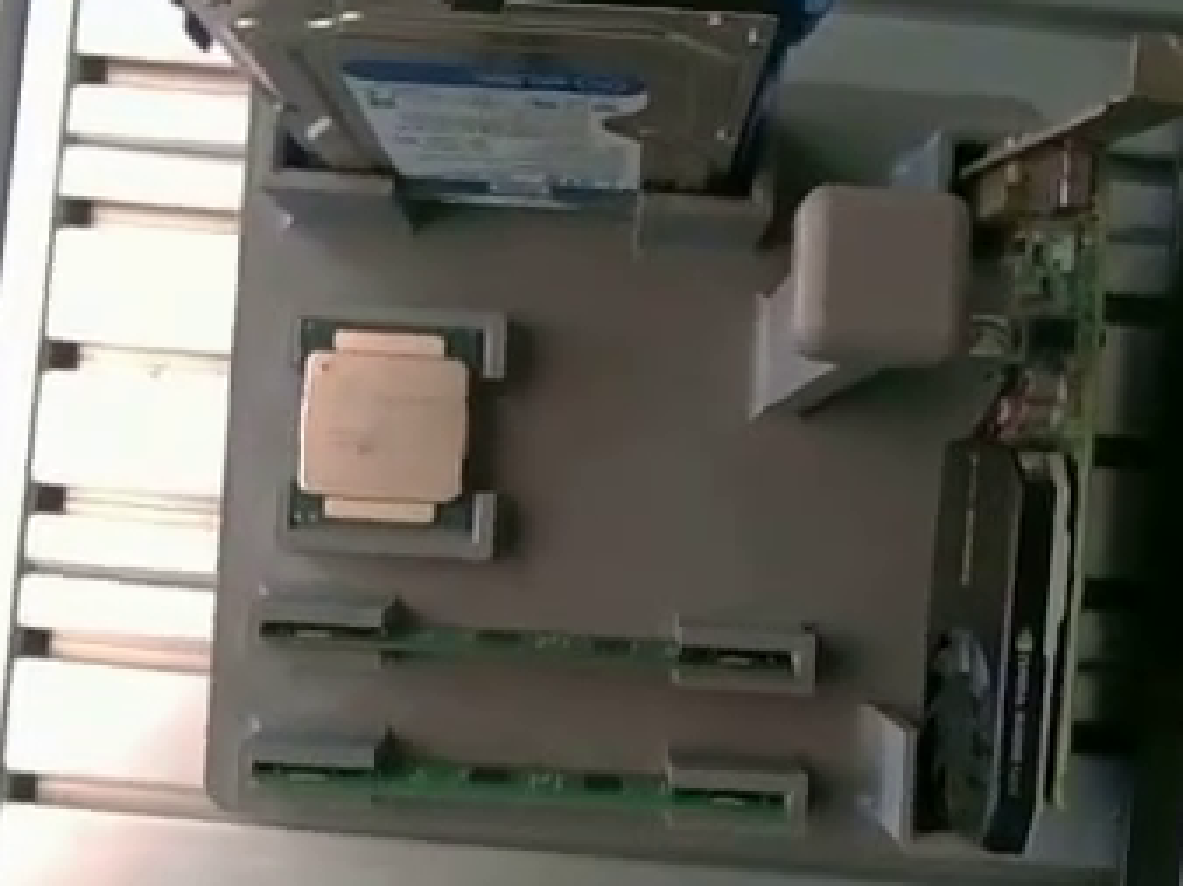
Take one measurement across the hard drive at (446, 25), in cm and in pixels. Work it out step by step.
Real span ≈ 10.5 cm
Endpoints: (183, 5), (786, 52)
Span in pixels = √((786 - 183)² + (52 - 5)²) = 605 px
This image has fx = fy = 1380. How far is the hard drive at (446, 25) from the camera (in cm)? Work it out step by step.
Depth = focal length · real span / span in pixels = 1380 · 10.5 / 605 = 24.0 cm
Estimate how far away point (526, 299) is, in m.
0.374
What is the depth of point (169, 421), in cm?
38.1
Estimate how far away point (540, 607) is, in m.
0.371
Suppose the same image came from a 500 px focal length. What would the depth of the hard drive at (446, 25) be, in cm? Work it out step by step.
Depth = focal length · real span / span in pixels = 500 · 10.5 / 605 = 8.7 cm
